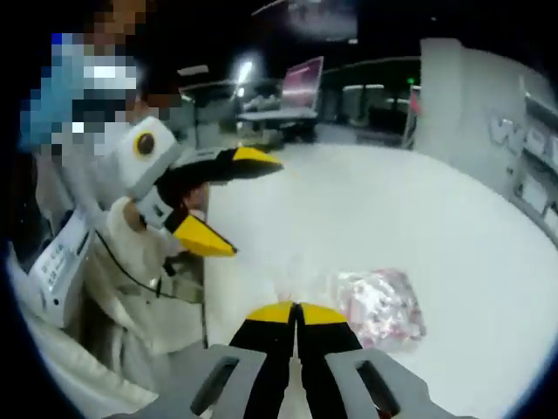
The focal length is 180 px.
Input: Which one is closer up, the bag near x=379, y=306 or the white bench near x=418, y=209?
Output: The bag.
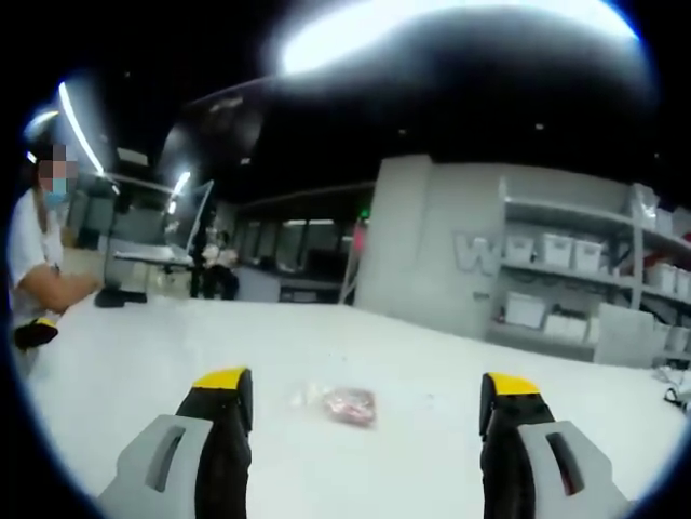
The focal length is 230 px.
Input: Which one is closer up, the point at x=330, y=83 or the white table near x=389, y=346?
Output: The white table near x=389, y=346.
